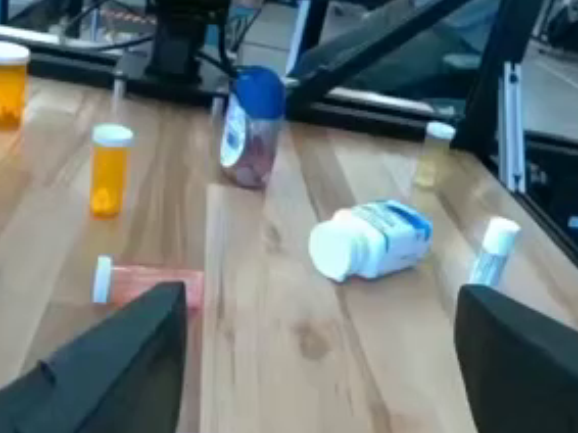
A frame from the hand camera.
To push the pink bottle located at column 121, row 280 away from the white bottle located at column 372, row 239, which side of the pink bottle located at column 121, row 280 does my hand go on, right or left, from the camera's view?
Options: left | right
right
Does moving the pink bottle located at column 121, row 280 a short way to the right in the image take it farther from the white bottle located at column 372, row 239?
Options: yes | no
no
